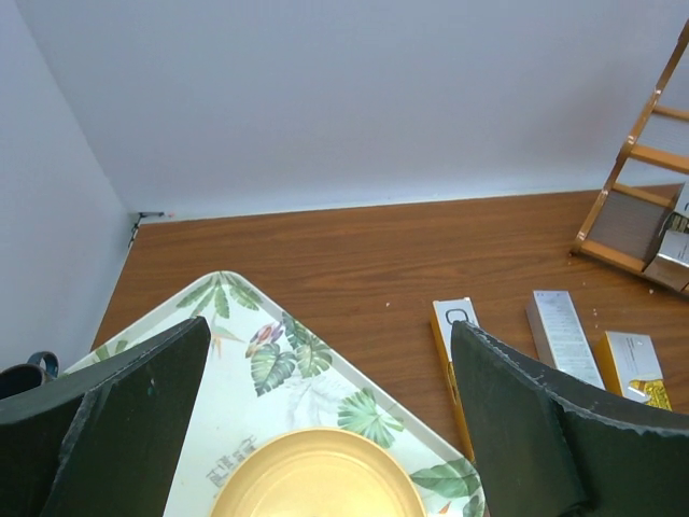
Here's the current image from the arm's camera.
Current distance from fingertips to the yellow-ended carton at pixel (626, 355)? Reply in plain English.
Distance from the claw tips to the yellow-ended carton at pixel (626, 355) is estimated at 17.5 in.
